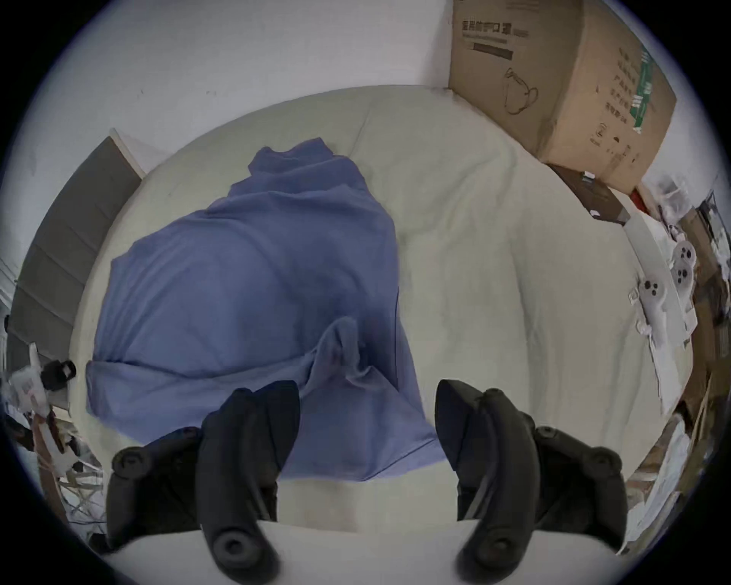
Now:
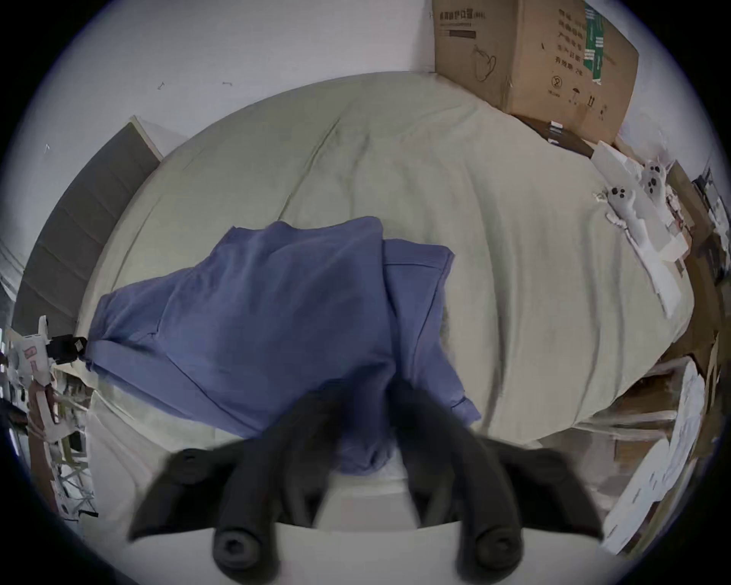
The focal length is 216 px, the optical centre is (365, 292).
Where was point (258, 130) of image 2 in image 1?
[239, 172]
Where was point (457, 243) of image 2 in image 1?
hidden
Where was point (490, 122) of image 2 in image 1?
[534, 186]
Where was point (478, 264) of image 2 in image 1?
hidden
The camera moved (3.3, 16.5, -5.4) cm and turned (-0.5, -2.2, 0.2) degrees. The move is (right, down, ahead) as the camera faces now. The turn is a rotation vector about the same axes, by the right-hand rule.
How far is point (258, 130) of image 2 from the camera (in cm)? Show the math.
In image 1: (239, 172)
Lens distortion: too large to triangulate
Estimated depth: about 39.3 cm
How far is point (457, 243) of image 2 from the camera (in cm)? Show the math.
In image 1: hidden, so can't triangulate
Estimated depth: about 18.2 cm
